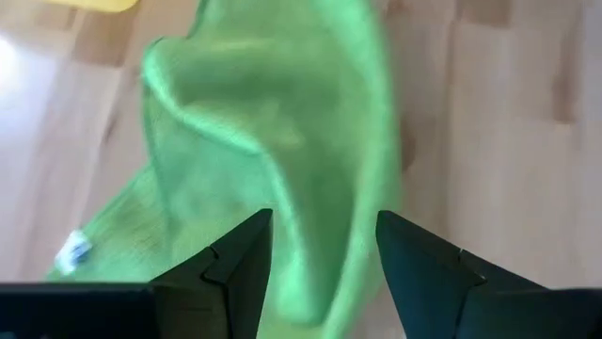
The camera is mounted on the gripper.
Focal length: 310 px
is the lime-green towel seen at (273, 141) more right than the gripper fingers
Nope.
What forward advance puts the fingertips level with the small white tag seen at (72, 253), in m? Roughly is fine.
0.06
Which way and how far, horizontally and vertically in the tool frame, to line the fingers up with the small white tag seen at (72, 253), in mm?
155 to the left, 57 down
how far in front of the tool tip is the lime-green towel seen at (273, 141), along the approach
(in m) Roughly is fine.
0.08
